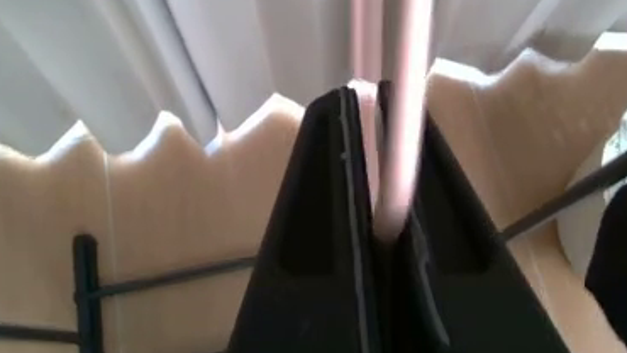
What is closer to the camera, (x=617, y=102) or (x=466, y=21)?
(x=466, y=21)

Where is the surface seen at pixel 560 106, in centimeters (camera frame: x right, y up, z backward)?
(56.6, 16.3, -126.0)

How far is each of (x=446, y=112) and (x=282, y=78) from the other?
0.397 m

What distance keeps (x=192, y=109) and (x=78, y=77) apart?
198 mm

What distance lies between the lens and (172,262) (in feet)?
3.779

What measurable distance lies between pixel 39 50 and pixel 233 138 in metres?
0.507

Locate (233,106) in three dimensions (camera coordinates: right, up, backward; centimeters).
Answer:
(-15.6, 13.8, -107.7)

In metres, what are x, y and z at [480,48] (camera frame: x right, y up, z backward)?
(0.350, 0.269, -1.144)

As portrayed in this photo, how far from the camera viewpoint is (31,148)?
3.543ft

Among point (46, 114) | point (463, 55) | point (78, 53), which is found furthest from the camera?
point (463, 55)

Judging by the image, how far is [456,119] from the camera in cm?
124.7

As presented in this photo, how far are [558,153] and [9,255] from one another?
1.182 m

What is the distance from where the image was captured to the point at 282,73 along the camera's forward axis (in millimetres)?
1071

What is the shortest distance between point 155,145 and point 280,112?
28.3 cm

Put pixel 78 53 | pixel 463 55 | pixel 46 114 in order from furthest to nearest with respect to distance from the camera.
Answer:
pixel 463 55
pixel 46 114
pixel 78 53

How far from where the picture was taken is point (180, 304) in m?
1.129

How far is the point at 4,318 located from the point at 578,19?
1.293m

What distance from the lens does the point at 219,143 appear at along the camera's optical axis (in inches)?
47.55

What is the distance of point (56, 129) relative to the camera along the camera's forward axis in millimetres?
1068

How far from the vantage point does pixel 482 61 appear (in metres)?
1.193

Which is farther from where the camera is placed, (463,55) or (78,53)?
(463,55)

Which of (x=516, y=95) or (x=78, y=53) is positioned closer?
(x=78, y=53)

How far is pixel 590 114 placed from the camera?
125.3cm
